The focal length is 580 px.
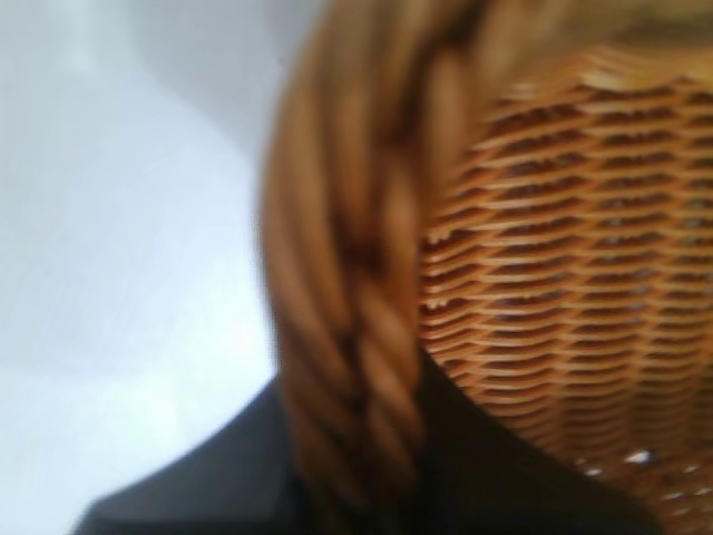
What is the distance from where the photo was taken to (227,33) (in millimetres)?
130

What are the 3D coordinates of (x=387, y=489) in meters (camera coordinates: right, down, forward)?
(0.003, 0.035, 0.085)

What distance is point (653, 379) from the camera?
17.5 cm

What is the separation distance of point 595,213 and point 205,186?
0.10 m

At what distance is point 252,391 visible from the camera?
0.561ft

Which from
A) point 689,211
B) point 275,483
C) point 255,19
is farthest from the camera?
point 689,211

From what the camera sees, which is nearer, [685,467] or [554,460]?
[554,460]

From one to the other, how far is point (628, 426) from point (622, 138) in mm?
95

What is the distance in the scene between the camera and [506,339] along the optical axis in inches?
6.37

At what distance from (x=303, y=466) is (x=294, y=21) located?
100 millimetres

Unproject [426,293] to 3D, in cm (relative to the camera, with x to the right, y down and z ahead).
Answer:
(1.7, 1.1, 15.2)

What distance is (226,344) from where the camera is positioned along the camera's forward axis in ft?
0.53

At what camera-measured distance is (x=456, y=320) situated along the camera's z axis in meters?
0.16

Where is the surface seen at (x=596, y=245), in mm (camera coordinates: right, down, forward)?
(62, -2, 154)

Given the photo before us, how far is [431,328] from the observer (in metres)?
0.16

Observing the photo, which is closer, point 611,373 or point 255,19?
point 255,19

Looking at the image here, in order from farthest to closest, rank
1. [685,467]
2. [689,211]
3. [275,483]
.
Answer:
[685,467] > [689,211] > [275,483]

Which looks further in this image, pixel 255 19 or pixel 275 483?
pixel 255 19

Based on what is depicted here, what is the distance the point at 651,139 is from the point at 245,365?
12.4 cm

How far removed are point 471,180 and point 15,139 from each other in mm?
106

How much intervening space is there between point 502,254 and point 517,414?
54 mm

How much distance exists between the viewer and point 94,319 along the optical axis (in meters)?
0.15

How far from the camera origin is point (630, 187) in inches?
5.83
